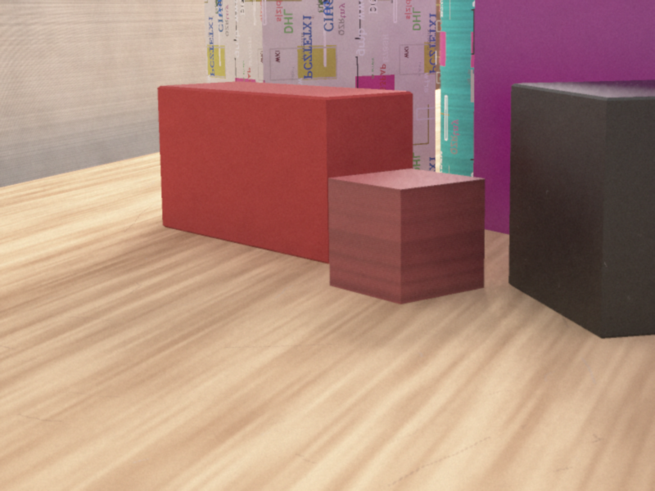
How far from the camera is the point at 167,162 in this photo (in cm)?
53.7

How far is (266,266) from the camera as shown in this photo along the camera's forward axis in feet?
1.510

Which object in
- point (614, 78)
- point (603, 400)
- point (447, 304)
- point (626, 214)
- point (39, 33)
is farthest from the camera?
point (39, 33)

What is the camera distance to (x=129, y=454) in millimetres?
266

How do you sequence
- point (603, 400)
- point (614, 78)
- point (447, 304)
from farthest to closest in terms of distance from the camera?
point (614, 78) > point (447, 304) > point (603, 400)

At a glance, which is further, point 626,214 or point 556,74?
point 556,74

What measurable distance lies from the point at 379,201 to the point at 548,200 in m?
0.053

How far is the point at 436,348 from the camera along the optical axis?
346mm

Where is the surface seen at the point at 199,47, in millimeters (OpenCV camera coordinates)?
(-109, -168, 1073)

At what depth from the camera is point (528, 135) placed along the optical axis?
0.398 metres

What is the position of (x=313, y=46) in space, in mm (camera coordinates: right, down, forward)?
(-7, -91, 578)

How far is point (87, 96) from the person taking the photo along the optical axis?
0.912m

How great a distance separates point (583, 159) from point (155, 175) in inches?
15.83

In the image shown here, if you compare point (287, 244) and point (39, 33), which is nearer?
point (287, 244)

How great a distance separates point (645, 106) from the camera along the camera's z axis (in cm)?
34.3

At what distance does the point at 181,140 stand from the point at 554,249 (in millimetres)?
199

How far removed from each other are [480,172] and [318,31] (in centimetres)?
10.8

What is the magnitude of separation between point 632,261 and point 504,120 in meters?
0.172

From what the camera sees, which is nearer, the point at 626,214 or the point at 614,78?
the point at 626,214

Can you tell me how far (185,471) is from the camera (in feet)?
0.839

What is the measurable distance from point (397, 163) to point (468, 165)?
0.579 ft

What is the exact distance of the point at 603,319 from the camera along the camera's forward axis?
352mm

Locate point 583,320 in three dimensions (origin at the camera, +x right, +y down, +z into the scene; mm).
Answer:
(74, 22, 363)
